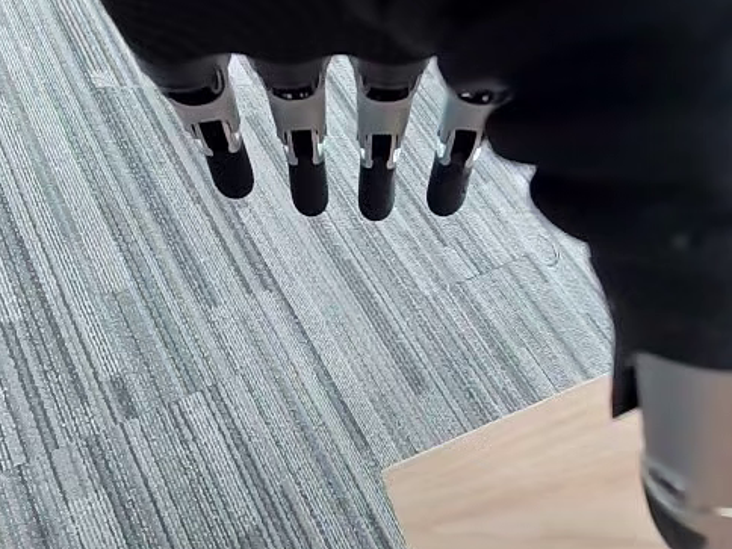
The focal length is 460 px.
Depth of the point at (572, 533) minus depth of the point at (256, 49)? Report lengths in centimeters. Use a full sentence. The additional distance from the camera to the point at (572, 533), beyond the point at (256, 49), is 21.2 centimeters.
If you measured from the camera, how much farther would the point at (315, 328) be than the point at (227, 389)? Report lengths in centimeters. Use a full sentence. The front-to-back separation from the point at (227, 389) back to the point at (315, 328) is 9.2 centimeters.
Now determine: the point at (9, 477) or the point at (32, 230), which is farther from the camera? Use a full sentence. Checking the point at (9, 477) against the point at (32, 230), the farther from the camera turns out to be the point at (32, 230).
What's the camera depth reading for the point at (109, 180)? Report lengths in centimeters. Use a full sentence. The image puts the point at (109, 180) at a depth of 59.3 centimeters.
How far would I have to move to get from the point at (32, 230) to the point at (109, 180) in a straight line? Report lengths in centimeters. Use a full sentence. Going straight from the point at (32, 230) to the point at (109, 180) covers 11.4 centimeters.
Find the real distance, not the image one, between the point at (227, 389) and the point at (572, 533). Report lengths in centimeters. Use a full sentence. As the crow flies, the point at (227, 389) to the point at (572, 533) is 37.0 centimeters.
